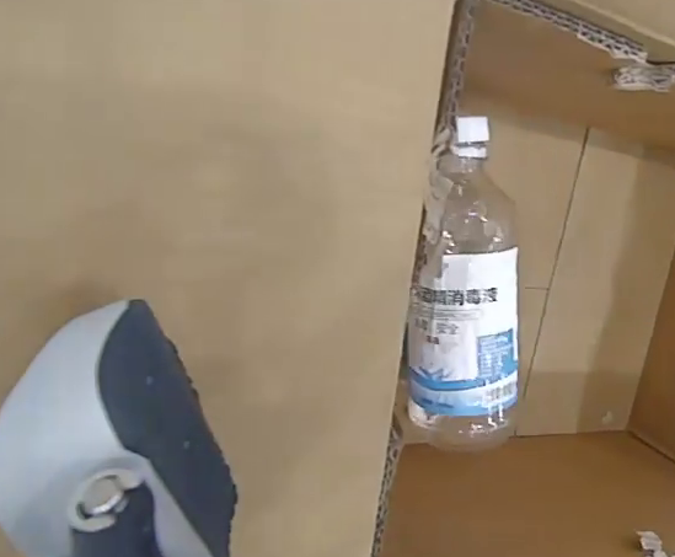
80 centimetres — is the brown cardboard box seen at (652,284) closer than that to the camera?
Yes
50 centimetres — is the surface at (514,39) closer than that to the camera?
Yes
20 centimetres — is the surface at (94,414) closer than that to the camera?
Yes
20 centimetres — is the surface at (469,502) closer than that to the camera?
No
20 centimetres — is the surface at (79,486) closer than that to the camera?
Yes
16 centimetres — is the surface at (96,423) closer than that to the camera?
Yes
